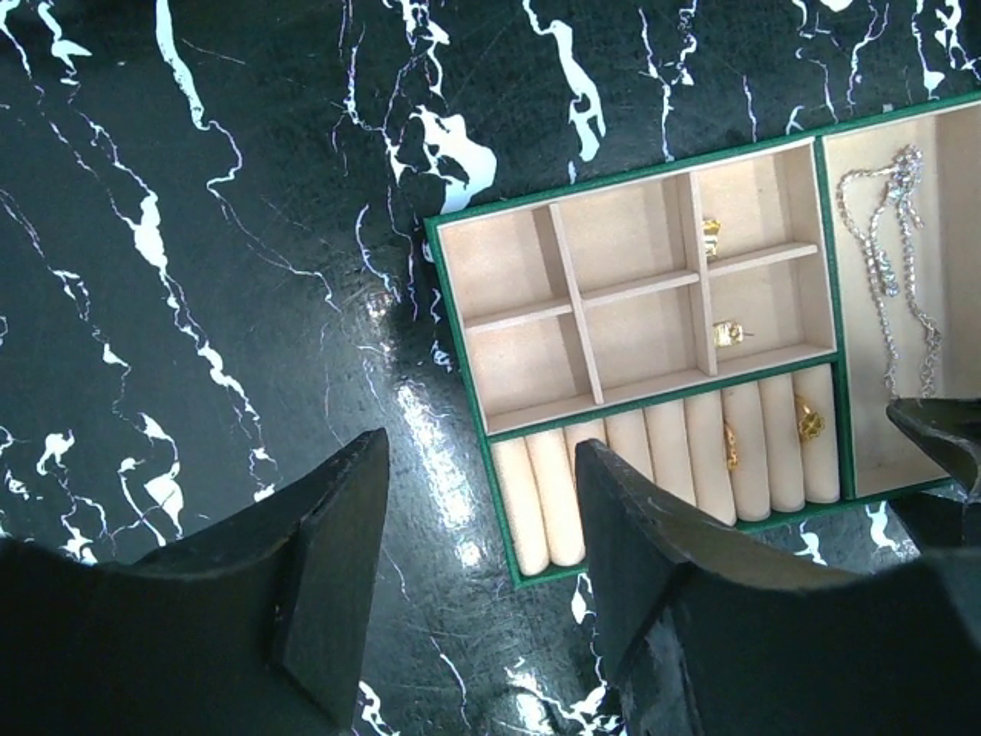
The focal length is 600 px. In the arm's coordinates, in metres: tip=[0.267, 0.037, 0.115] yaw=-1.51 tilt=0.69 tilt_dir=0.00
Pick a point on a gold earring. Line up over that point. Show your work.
Gold earring: pixel (808, 420)
Where the gripper would land: (476, 384)
Error right in the image ≈ 0.136 m
Error up in the image ≈ -0.016 m
Image right, in the arm's axes = (cos(yaw), sin(yaw)) = (cos(-1.51), sin(-1.51)) = (0.061, -0.998)
Image up, in the arm's axes = (-sin(yaw), cos(yaw)) = (0.998, 0.061)
Move = error right · image right + error up · image up = 0.136 · (0.061, -0.998) + (-0.016) · (0.998, 0.061) = (-0.008, -0.137) m
Goal = tip + move = (0.267, 0.037) + (-0.008, -0.137) = (0.259, -0.100) m
Length of the move = √((-0.008)² + (-0.137)²) = 0.137 m
Lined up before moving (within 0.02 m)? 0.137 ≥ 0.02, so no
